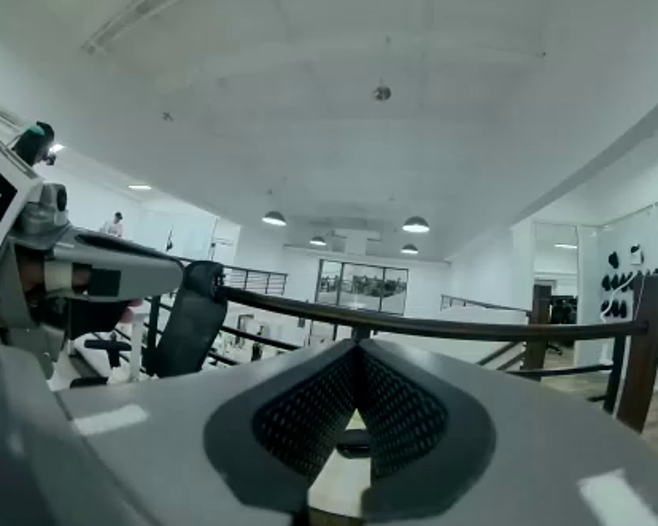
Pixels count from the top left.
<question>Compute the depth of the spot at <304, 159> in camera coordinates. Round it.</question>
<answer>Roughly 4.2 metres from the viewpoint.</answer>
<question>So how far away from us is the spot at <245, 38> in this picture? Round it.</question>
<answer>Close to 2.0 metres.</answer>
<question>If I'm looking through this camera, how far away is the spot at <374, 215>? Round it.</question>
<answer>Roughly 6.0 metres from the viewpoint.</answer>
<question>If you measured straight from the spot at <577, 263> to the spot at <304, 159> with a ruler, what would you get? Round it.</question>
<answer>I'd say 5.2 metres.</answer>
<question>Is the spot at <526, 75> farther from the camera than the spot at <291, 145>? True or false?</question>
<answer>False.</answer>
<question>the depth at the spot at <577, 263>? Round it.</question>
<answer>Looks like 2.7 metres.</answer>
